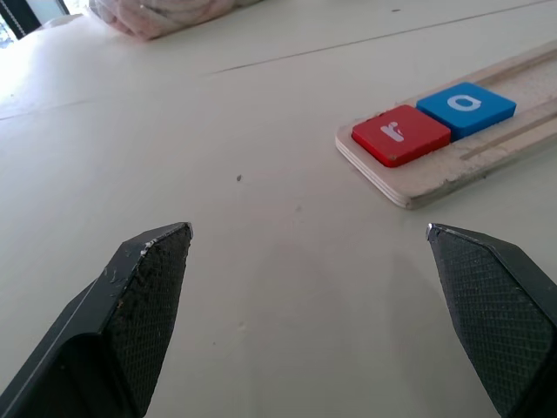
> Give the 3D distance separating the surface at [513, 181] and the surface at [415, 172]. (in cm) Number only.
3.6
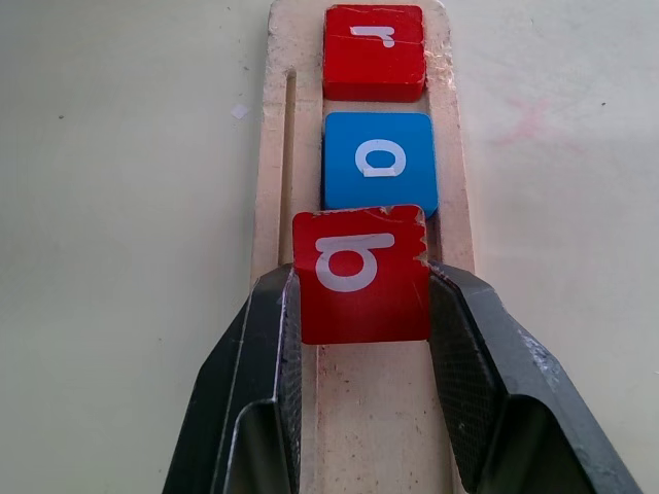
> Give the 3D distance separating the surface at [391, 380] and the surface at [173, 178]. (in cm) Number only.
9.0
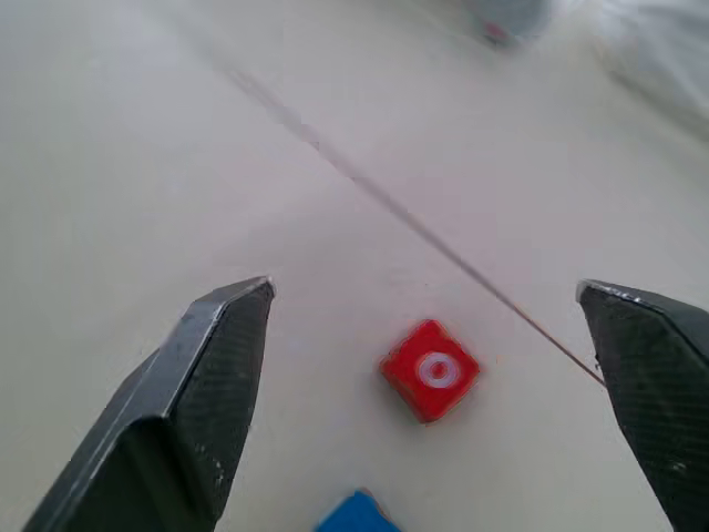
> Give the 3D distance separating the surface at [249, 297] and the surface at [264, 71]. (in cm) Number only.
21.9
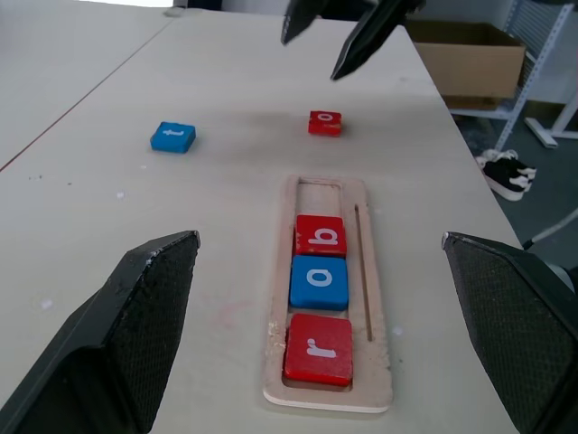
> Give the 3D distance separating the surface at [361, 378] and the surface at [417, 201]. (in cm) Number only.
15.4
